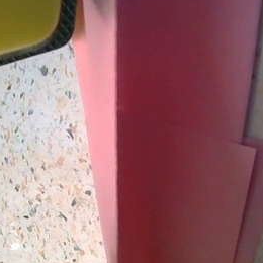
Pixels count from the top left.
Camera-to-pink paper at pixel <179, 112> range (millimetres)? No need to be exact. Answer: 83mm
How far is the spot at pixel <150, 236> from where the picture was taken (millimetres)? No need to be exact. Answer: 89mm
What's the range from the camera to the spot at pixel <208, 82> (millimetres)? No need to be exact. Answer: 82mm
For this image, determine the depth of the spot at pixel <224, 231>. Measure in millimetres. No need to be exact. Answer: 86mm
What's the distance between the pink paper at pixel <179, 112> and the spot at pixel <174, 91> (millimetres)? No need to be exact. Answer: 5mm
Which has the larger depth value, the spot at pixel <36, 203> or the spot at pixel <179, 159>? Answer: the spot at pixel <36, 203>
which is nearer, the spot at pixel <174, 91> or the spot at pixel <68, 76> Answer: the spot at pixel <174, 91>
